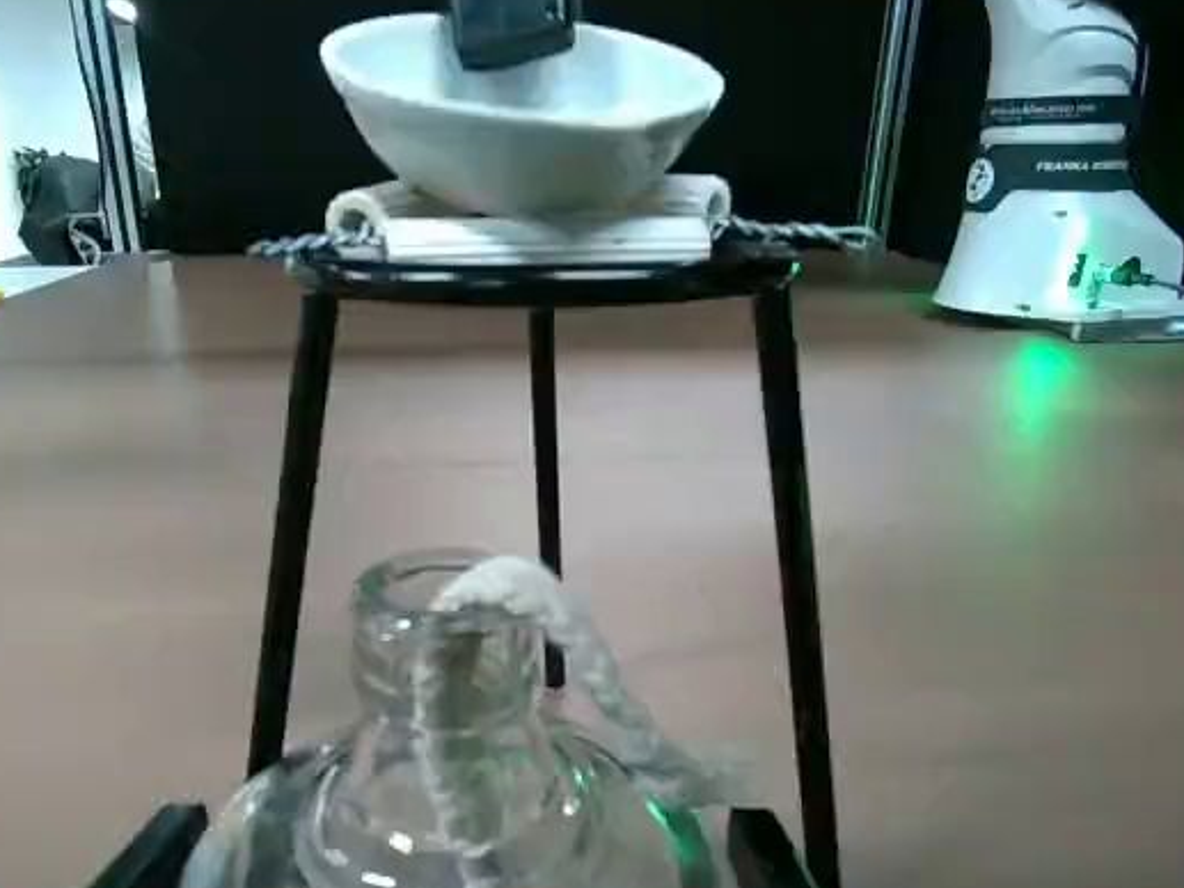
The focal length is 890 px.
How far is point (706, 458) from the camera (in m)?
0.444
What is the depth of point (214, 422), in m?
0.507
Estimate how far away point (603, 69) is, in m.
0.150
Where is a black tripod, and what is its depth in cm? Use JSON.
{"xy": [294, 522], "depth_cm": 14.5}
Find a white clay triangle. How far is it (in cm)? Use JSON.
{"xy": [530, 227], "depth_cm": 12.8}
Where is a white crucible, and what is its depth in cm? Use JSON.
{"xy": [518, 120], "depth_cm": 12.0}
